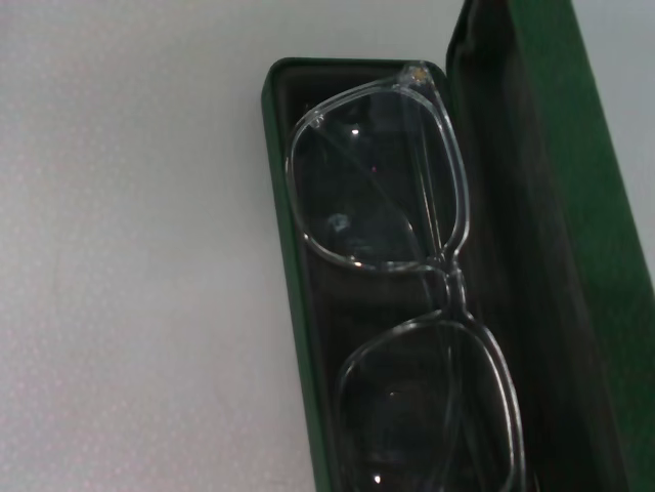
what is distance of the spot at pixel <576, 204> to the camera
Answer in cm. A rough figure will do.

About 15 centimeters.

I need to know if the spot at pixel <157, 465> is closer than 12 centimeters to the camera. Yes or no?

No.

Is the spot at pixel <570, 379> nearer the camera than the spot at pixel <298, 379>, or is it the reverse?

The spot at pixel <570, 379>.

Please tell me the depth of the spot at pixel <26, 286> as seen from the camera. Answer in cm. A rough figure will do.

About 18 centimeters.

